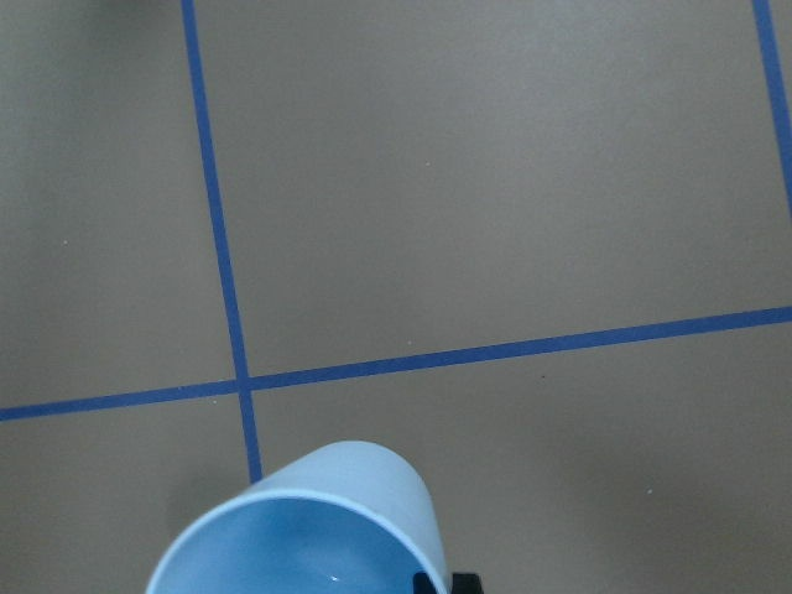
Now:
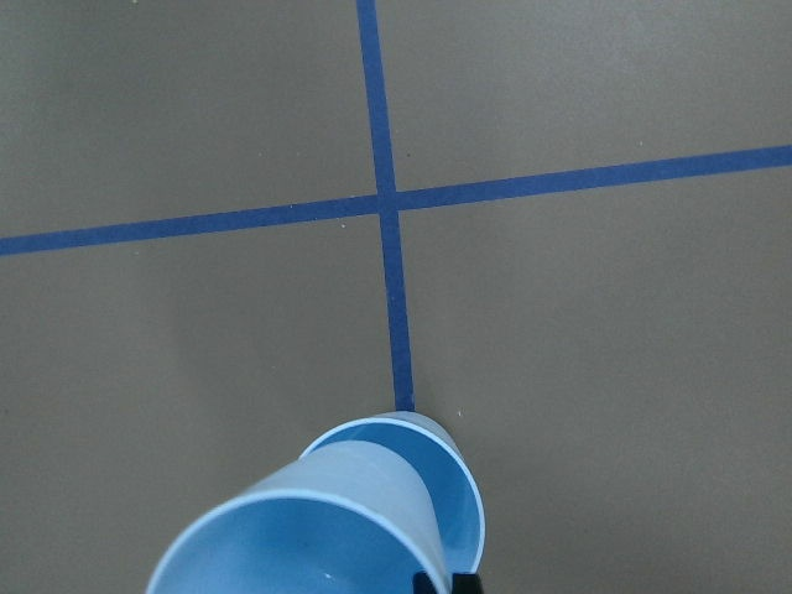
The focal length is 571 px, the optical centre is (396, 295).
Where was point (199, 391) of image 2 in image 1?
[126, 517]
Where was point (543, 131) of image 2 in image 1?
[344, 334]
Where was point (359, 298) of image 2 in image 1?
[227, 452]
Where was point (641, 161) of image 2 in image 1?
[410, 355]
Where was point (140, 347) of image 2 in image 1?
[85, 486]
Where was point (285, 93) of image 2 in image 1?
[171, 308]
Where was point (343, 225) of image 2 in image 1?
[214, 401]
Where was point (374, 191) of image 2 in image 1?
[233, 377]
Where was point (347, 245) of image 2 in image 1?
[217, 415]
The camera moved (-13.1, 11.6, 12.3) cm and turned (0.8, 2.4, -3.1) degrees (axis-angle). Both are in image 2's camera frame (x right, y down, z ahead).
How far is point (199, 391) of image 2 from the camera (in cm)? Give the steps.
Same point in image 1: (126, 517)
Lens distortion: small
Without the rotation = (126, 517) rotated by (-0.8, -2.4, 3.1) degrees = (82, 515)
Disparity in y = 515 − 391 = 124 px
Pixels from centre = 515 − 295 = 220 px
Depth = (focal length × move down − pixels from centre × move ahead) / disparity = (571 × 11.6 − 220 × 12.3) / 124 = (6623.6 − 2706) / 124 = 3917.6 / 124 = 31.6 cm
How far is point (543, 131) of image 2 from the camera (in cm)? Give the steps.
Same point in image 1: (344, 334)
Lens distortion: small
Without the rotation = (344, 334) rotated by (-0.8, -2.4, 3.1) degrees = (317, 339)
Disparity in x = 317 − 543 = -226 px
Pixels from centre = 317 − 396 = -79 px
Depth = (focal length × move right − pixels from centre × move ahead) / disparity = (571 × (-13.1) − (-79) × 12.3) / (-226) = (-7480.1 − (-971.7)) / (-226) = -6508.4 / (-226) = 28.8 cm
